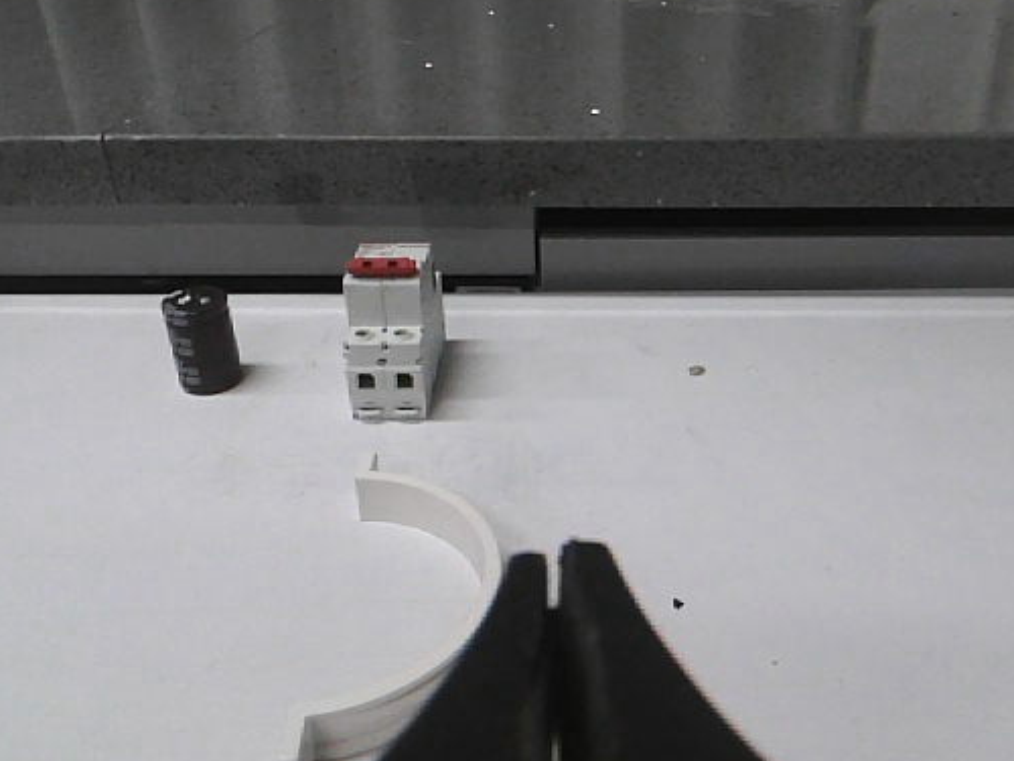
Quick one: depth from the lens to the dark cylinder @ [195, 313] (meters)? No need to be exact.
Approximately 0.47 m

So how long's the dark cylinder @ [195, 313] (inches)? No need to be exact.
Approximately 2 in

